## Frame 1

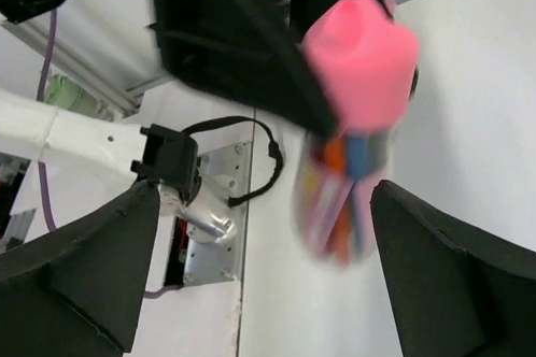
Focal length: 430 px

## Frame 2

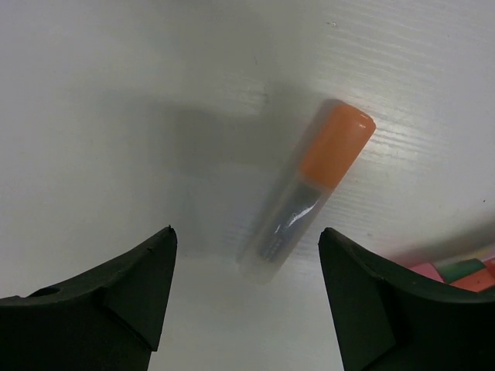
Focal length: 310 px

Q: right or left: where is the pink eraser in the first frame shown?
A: right
